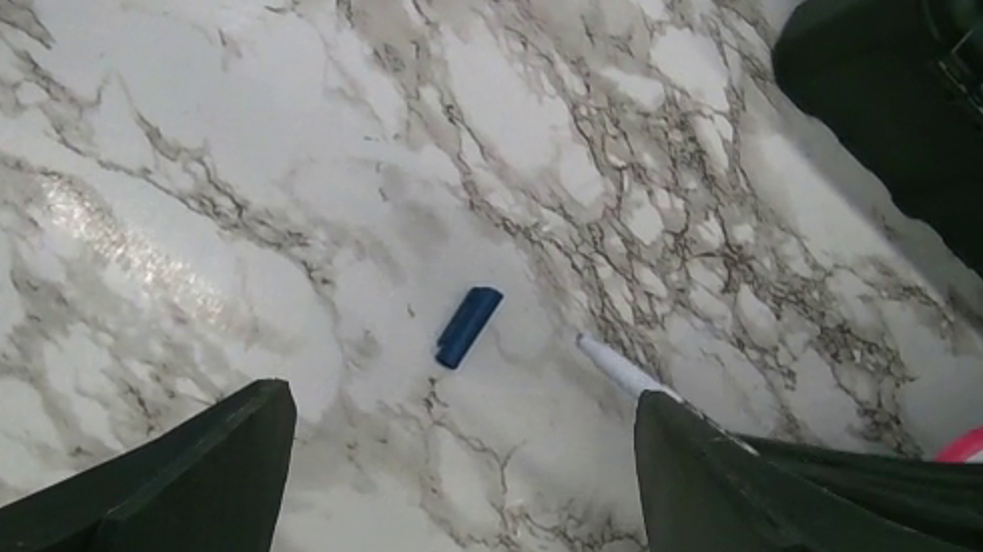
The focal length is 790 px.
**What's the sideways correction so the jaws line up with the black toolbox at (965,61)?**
From here, 22.9 cm right.

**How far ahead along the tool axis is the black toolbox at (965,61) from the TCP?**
About 24.1 cm.

